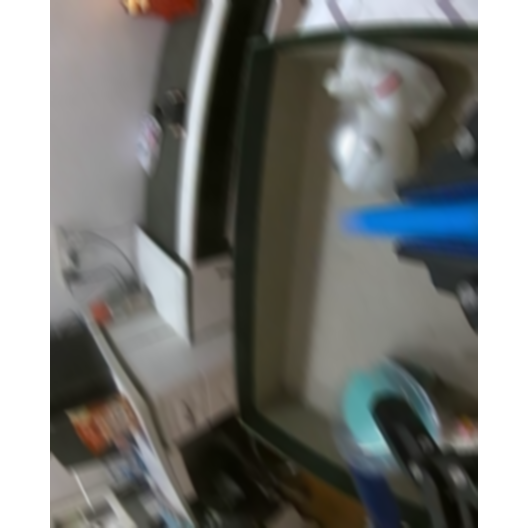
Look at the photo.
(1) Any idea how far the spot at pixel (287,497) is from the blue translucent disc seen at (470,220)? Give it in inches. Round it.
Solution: Estimated: 96 inches.
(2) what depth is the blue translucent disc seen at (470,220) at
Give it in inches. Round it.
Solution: 3 inches.
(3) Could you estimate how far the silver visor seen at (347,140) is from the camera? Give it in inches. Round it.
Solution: Close to 5 inches.
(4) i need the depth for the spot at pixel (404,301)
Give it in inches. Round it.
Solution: The depth is 7 inches.
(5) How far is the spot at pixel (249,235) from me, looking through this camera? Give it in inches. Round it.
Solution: I'd estimate 8 inches.
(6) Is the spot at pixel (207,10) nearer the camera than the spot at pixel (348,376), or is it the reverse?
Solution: The nearer one is the spot at pixel (348,376).
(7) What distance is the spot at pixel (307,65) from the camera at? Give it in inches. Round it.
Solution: The camera is 6 inches from the spot at pixel (307,65).
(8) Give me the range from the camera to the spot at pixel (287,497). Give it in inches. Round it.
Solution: Its depth is about 72 inches.
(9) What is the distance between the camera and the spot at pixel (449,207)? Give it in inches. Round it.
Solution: I'd say 3 inches.
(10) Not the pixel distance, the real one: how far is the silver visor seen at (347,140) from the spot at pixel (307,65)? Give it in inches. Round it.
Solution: They're about 3 inches apart.
